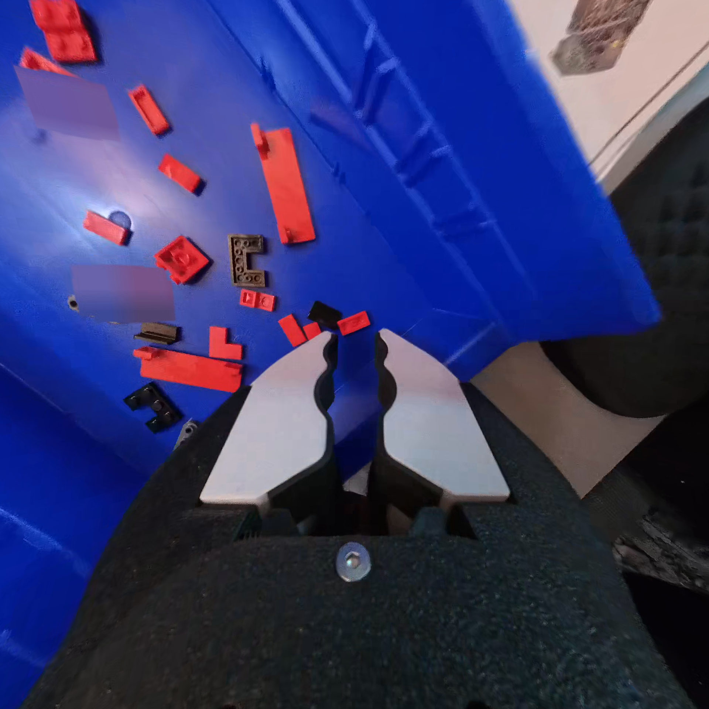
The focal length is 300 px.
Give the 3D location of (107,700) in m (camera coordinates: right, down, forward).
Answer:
(-0.031, 0.043, 0.037)

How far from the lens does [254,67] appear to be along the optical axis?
0.130 meters

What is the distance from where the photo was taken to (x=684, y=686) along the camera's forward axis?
0.175m

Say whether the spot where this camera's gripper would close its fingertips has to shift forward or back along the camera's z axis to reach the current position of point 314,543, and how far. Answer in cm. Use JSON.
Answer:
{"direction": "back", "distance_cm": 9.2}

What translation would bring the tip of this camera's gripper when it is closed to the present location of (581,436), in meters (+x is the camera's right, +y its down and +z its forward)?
(0.149, 0.063, 0.052)

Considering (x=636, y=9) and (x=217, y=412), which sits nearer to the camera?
(x=217, y=412)

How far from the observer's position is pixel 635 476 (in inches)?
11.15

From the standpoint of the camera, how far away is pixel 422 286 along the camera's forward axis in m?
0.156

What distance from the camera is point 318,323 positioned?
15.7cm

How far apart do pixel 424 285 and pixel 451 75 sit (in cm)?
9.3

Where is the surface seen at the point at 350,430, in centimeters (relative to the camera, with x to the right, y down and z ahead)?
(-0.2, 3.3, 13.0)

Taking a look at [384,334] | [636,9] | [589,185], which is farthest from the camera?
[636,9]

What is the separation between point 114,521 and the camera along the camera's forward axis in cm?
14.0

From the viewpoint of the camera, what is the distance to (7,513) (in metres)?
0.114

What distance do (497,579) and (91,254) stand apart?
19.0cm

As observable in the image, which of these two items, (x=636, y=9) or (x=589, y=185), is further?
(x=636, y=9)

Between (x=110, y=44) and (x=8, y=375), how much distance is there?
15.5 centimetres

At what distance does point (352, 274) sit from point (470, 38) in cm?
10.3

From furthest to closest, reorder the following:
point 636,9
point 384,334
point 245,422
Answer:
point 636,9 → point 384,334 → point 245,422

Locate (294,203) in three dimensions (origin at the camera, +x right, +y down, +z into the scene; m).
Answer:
(-0.029, -0.072, 0.141)

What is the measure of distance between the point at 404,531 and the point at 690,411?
203mm

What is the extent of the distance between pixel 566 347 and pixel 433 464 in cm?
14.2

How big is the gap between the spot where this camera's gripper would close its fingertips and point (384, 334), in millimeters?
27

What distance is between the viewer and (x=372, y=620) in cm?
4.3

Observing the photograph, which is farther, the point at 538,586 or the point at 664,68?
the point at 664,68

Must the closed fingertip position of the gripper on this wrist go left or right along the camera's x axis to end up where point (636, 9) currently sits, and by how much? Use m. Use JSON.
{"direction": "right", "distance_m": 0.134}

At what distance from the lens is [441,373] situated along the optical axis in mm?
98
